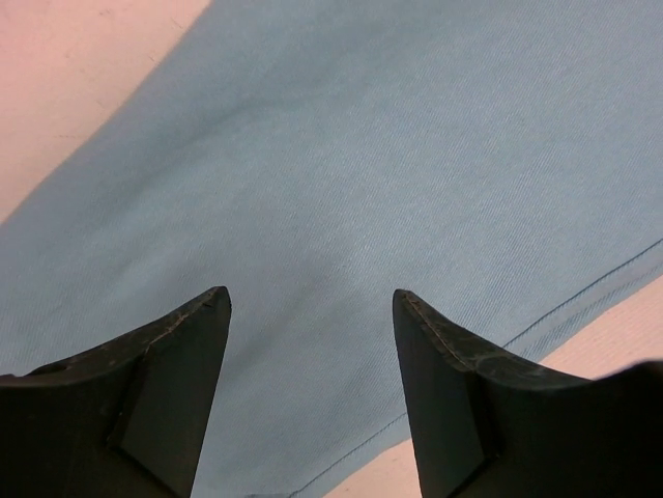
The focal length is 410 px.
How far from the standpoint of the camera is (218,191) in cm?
20.7

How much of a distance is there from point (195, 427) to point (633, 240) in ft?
0.784

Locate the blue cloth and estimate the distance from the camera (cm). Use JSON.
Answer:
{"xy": [342, 156], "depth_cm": 20.5}

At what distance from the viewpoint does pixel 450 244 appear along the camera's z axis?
217 mm

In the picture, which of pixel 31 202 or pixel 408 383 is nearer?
pixel 408 383

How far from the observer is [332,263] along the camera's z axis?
0.213m

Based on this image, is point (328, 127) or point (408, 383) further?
point (328, 127)

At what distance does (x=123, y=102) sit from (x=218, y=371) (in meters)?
0.145

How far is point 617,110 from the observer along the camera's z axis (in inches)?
8.13

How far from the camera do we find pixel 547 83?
0.666 ft

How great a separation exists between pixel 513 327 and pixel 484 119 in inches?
4.52

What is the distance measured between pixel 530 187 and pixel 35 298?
0.879 ft

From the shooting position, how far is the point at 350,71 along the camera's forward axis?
19.8 centimetres

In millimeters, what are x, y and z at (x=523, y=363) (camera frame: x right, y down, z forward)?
(40, 22, 81)

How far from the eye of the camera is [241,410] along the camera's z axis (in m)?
0.225

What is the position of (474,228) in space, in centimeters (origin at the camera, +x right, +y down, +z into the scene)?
(8.1, -1.3, 21.6)

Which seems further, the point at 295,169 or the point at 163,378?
the point at 295,169

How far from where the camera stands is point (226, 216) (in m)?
0.210
